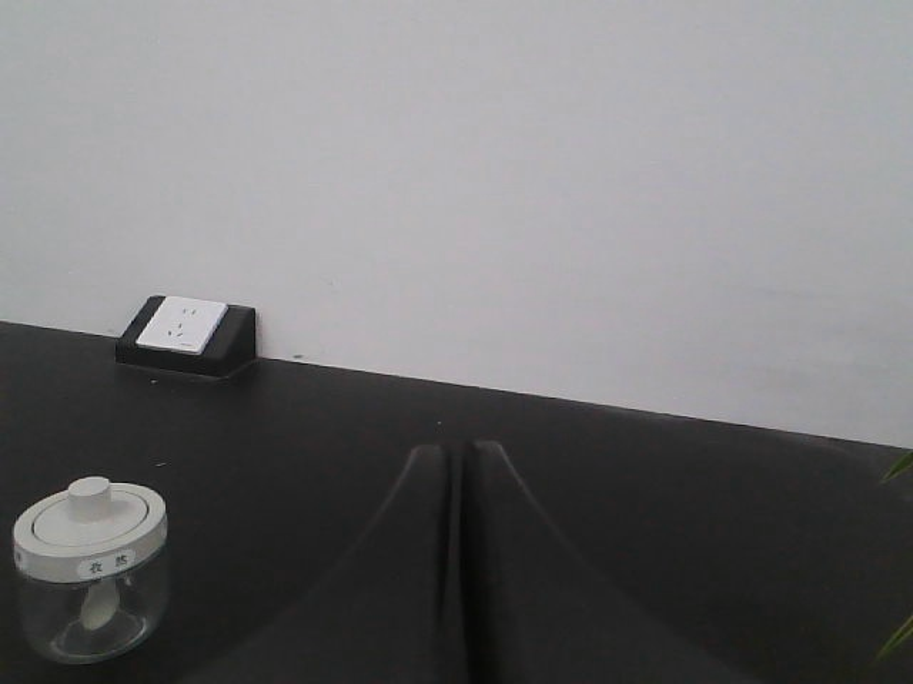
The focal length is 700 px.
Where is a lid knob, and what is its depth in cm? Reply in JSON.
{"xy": [90, 492], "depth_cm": 40.5}
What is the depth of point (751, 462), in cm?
75.5
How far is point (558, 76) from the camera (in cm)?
77.6
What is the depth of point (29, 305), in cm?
97.7
